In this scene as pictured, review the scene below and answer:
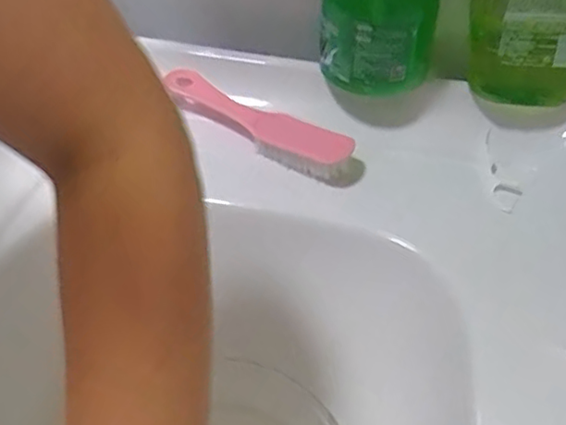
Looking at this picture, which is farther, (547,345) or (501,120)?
(501,120)

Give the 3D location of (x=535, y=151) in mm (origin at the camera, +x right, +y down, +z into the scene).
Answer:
(186, -45, 455)

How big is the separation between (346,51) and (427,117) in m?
0.090

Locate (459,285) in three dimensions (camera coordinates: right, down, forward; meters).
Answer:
(0.113, 0.047, 0.404)

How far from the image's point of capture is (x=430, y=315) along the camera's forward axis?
0.409m

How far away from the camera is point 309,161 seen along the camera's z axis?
17.68 inches

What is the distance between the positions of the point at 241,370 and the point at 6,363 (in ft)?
0.494

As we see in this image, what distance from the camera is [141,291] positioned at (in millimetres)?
260

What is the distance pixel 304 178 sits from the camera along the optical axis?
46.4 cm

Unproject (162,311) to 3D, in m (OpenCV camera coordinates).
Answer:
(-0.049, 0.040, 0.264)

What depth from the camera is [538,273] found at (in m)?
0.393

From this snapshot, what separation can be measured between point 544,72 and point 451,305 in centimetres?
18.1

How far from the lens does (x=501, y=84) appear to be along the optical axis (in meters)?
0.469

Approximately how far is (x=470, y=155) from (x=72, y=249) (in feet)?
1.018

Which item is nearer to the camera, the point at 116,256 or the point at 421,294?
the point at 116,256

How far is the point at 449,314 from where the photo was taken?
1.317ft

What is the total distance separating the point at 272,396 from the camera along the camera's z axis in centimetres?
42.2

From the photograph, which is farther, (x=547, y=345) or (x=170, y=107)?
(x=547, y=345)

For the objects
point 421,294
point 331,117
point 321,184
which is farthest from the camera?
point 331,117

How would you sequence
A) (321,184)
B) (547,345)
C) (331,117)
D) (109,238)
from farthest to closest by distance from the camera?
1. (331,117)
2. (321,184)
3. (547,345)
4. (109,238)

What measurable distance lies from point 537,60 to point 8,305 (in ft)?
1.289

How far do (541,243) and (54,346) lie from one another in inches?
12.85

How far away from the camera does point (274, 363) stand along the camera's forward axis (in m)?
0.424
